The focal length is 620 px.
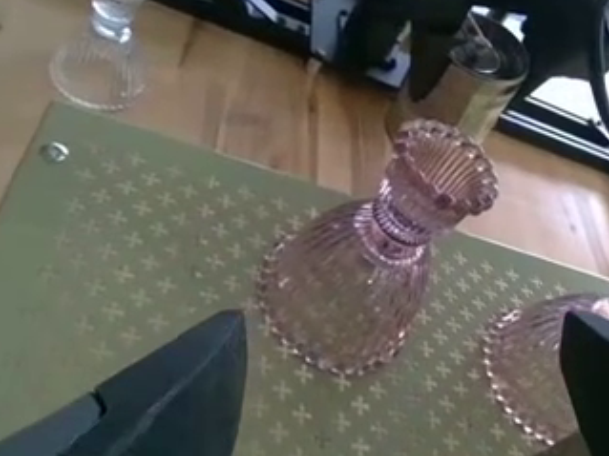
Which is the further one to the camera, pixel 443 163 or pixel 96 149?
pixel 96 149

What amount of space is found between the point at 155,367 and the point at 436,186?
0.131 m

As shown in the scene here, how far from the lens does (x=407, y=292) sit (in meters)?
0.235

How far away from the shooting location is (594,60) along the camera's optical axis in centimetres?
32.4

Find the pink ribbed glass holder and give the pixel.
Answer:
(375,256)

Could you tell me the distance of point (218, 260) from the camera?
0.833 ft

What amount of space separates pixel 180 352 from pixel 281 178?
211mm

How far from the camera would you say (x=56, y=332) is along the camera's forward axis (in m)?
0.211

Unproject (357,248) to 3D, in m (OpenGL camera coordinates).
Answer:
(0.020, -0.008, -0.225)

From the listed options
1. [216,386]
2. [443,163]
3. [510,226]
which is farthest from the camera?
[510,226]

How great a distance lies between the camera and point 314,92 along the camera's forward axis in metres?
0.602

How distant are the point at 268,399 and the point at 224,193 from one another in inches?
3.71

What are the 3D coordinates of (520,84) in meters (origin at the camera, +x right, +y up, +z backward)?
(0.151, 0.100, -0.421)

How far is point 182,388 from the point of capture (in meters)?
0.077

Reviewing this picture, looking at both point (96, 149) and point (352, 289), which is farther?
point (96, 149)

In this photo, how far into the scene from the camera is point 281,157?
531 millimetres

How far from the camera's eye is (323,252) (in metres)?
0.232

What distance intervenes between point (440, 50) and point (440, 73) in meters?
0.025
